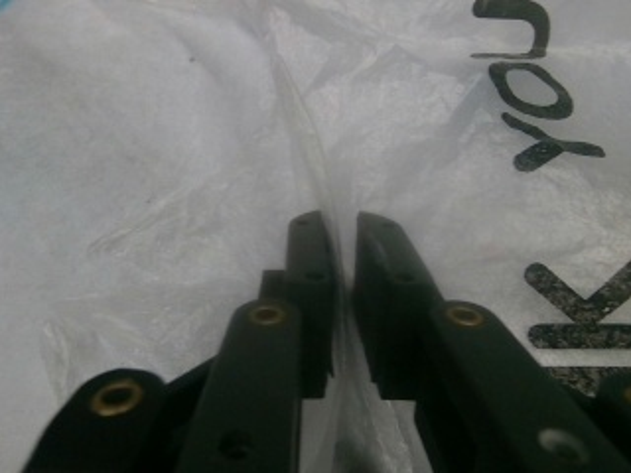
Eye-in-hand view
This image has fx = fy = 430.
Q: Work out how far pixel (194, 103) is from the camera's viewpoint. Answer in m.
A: Close to 0.144 m.
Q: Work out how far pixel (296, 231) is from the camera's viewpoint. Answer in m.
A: Close to 0.099 m.
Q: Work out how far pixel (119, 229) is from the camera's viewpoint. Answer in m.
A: Close to 0.120 m.
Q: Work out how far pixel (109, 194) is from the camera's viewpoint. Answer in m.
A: Close to 0.126 m.
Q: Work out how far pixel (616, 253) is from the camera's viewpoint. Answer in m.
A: Close to 0.105 m.
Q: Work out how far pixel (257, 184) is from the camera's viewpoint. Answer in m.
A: Close to 0.116 m.
